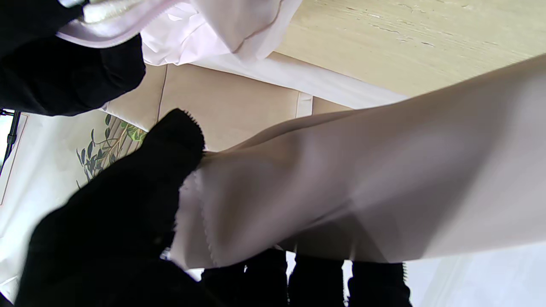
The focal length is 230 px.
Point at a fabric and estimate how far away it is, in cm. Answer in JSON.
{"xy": [402, 181], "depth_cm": 9.1}
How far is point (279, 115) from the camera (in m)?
0.518
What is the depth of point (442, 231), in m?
0.098
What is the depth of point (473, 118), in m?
0.084
